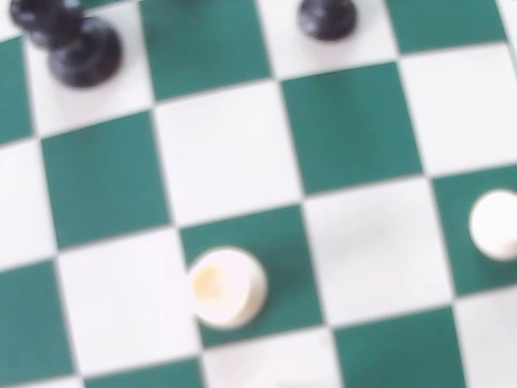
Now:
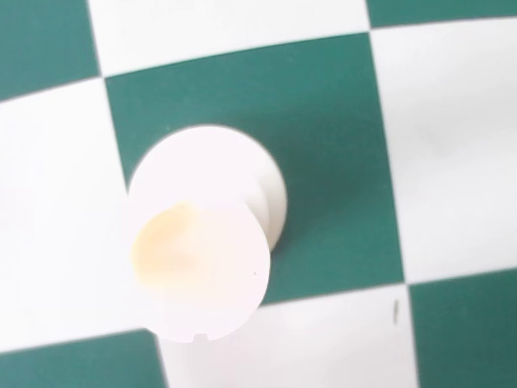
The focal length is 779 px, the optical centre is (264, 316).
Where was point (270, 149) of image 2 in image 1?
[257, 260]
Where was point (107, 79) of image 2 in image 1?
[178, 228]
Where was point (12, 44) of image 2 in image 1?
[130, 208]
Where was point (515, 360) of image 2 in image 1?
[394, 367]
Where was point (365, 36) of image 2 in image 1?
[300, 204]
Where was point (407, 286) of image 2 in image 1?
[330, 327]
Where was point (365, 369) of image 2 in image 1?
[311, 374]
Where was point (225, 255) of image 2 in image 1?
[232, 284]
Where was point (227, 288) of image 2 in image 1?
[234, 298]
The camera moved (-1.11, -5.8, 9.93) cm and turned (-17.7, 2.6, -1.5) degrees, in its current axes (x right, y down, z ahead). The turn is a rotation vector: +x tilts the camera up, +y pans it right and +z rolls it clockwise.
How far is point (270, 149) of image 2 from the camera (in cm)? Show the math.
Match in image 1: (257, 260)
Lens distortion: small
Corrected for the turn = (257, 260) rotated by (17.7, -2.6, 1.5) degrees = (224, 3)
Disparity in y = 3 − 149 = -146 px
Pixels from centre = 3 − 316 = -313 px
Depth = (focal length × move down − pixels from centre × move ahead) / disparity = (779 × (-5.8) − (-313) × 9.93) / (-146) = (-4518.2 − (-3108.09)) / (-146) = -1410.11 / (-146) = 9.7 cm
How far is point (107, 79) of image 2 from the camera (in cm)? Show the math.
Match in image 1: (178, 228)
Lens distortion: too large to triangulate
Depth by eye ≈ 9.8 cm
